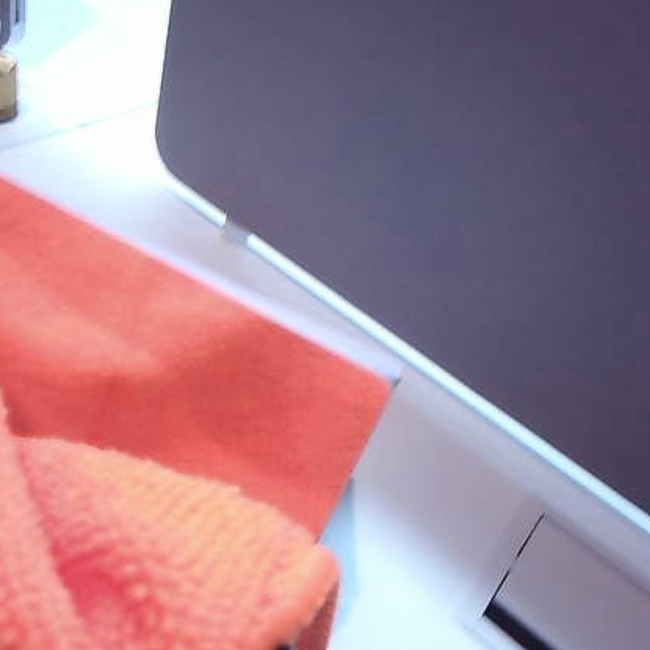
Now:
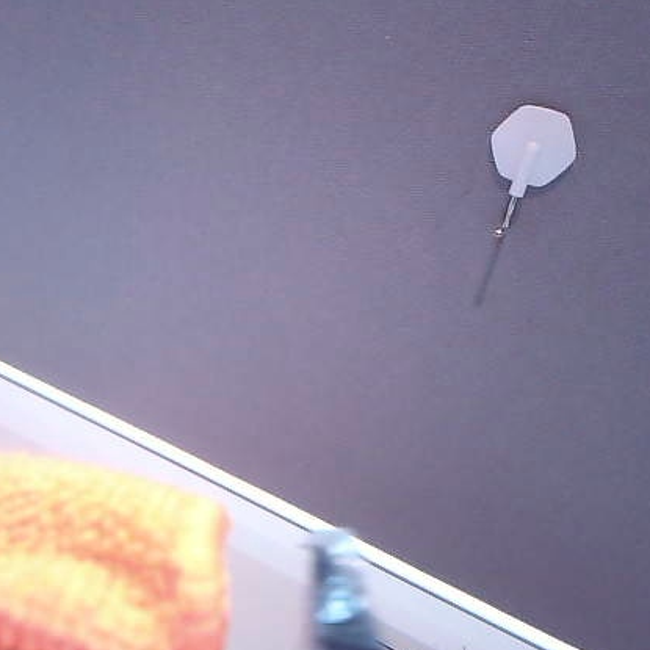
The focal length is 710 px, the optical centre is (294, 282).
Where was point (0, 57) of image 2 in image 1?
[360, 46]
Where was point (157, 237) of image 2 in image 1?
[454, 197]
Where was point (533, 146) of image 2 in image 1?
out of view
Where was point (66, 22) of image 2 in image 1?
[419, 27]
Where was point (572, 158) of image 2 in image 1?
out of view
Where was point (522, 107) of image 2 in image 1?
out of view
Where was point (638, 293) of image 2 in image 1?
out of view
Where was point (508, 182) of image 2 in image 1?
out of view
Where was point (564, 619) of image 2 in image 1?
out of view
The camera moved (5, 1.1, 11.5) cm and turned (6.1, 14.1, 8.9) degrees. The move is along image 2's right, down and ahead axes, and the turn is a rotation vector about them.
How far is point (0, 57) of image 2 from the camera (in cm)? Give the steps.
Same point in image 1: (360, 46)
Lens distortion: small
Corrected for the turn = (360, 46) rotated by (-6.1, -14.1, -8.9) degrees = (154, 131)
Parallax in x = 154 − 0 = 154 px
Pixels from centre = 154 − 294 = -140 px
Depth = (focal length × move right − pixels from centre × move ahead) ÷ parallax = (710 × 5 − (-140) × 11.5) ÷ 154 = (3550 − (-1610)) ÷ 154 = 5160 ÷ 154 = 33.5 cm
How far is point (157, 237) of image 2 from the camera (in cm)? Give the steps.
Same point in image 1: (454, 197)
Lens distortion: small
Corrected for the turn = (454, 197) rotated by (-6.1, -14.1, -8.9) degrees = (268, 265)
Parallax in x = 268 − 157 = 111 px
Pixels from centre = 268 − 294 = -26 px
Depth = (focal length × move right − pixels from centre × move ahead) ÷ parallax = (710 × 5 − (-26) × 11.5) ÷ 111 = (3550 − (-299)) ÷ 111 = 3849 ÷ 111 = 34.7 cm
